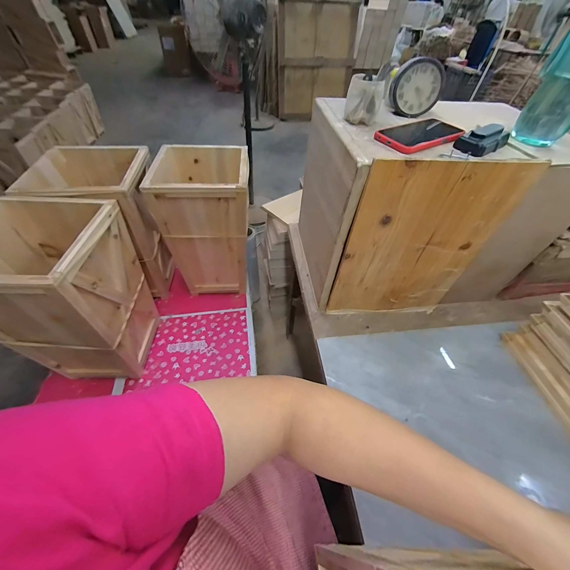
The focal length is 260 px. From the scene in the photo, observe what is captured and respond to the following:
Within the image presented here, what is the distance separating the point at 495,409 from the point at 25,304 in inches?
35.08

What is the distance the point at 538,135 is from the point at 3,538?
0.71 meters

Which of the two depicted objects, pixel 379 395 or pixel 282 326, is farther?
pixel 282 326

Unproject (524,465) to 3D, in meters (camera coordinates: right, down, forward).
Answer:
(0.407, 0.306, 0.443)

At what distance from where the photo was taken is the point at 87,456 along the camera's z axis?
0.441 ft

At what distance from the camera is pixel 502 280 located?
0.65 m

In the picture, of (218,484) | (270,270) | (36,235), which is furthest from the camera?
(270,270)

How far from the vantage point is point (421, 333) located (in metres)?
0.61

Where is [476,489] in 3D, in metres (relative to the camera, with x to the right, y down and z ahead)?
(0.153, 0.163, 0.209)

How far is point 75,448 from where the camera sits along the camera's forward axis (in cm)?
13.4

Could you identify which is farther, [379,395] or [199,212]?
[199,212]

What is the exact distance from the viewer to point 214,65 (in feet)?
4.50

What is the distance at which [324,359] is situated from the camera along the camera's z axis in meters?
0.56

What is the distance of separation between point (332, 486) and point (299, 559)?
125 mm

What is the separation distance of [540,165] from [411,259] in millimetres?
230

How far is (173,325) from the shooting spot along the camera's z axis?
0.88m

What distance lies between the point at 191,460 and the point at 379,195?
0.41 m

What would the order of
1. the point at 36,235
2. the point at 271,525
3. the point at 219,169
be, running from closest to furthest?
the point at 271,525
the point at 36,235
the point at 219,169

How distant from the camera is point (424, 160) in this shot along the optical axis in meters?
0.38

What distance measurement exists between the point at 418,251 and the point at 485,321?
320 mm

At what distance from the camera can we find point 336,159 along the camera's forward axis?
0.47 meters

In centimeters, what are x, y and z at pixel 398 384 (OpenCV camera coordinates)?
(23.0, 20.1, 52.9)

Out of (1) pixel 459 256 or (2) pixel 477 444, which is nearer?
(2) pixel 477 444
